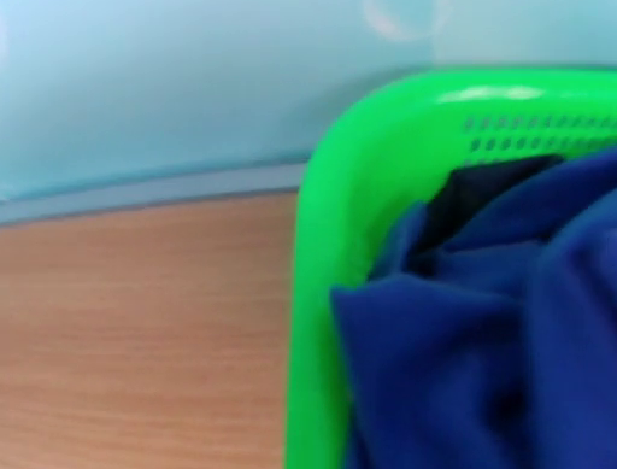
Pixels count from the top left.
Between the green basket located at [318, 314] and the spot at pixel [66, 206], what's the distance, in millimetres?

270 millimetres

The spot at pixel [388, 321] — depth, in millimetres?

143 millimetres

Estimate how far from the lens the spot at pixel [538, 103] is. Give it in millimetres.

192 millimetres

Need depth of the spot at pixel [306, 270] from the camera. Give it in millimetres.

168 millimetres

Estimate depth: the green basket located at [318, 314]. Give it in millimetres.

159 millimetres

